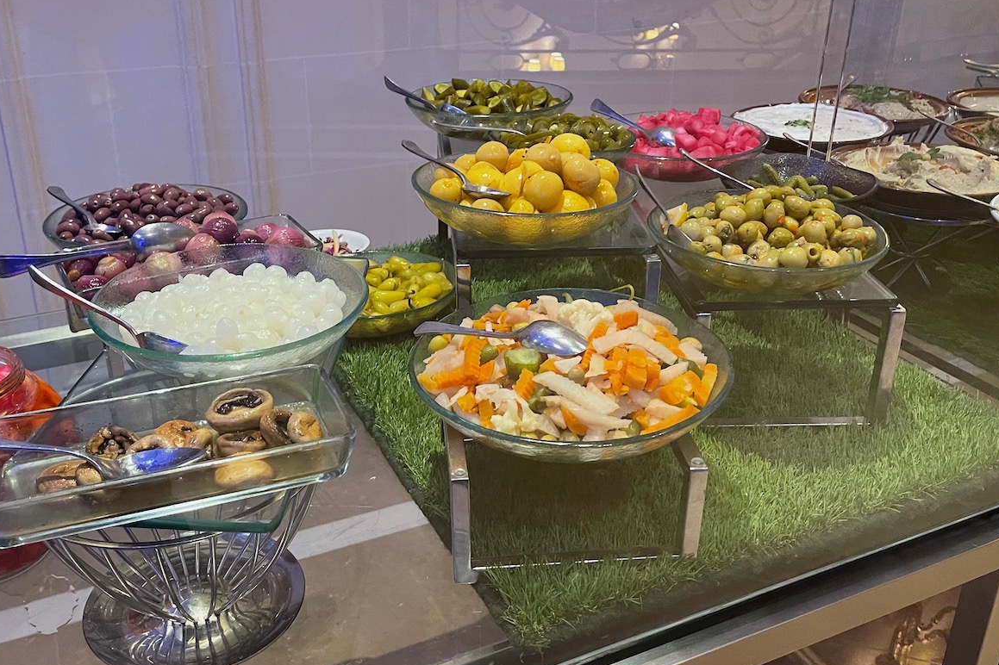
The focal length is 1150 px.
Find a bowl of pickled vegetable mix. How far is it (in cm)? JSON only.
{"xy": [575, 391], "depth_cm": 111.8}
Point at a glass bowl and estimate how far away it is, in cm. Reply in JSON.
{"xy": [583, 448], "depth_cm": 108.2}
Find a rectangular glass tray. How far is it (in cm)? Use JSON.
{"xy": [153, 489], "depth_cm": 89.2}
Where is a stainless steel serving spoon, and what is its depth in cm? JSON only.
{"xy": [94, 461], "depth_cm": 90.7}
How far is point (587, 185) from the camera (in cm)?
145.8
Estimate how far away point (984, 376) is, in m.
1.420
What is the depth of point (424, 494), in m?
1.183
